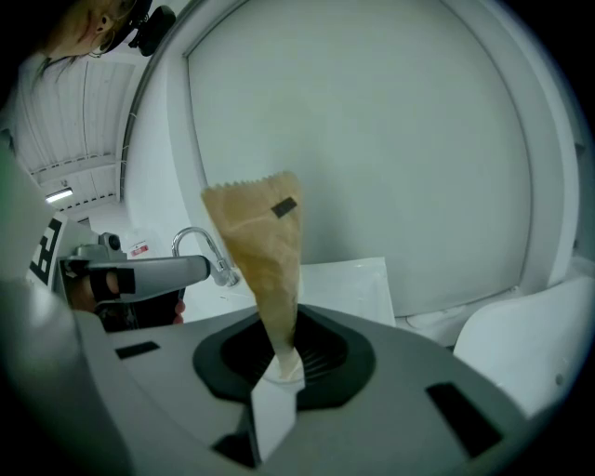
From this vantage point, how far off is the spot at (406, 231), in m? Around 0.384 m.
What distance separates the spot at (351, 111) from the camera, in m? It's roughly 0.333 m from the lens.
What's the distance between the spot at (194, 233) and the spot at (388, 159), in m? Close to 0.855 m.
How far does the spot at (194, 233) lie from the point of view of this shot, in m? 0.617 m from the camera.
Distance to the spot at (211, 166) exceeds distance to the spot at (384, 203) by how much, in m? Roughly 0.240 m.
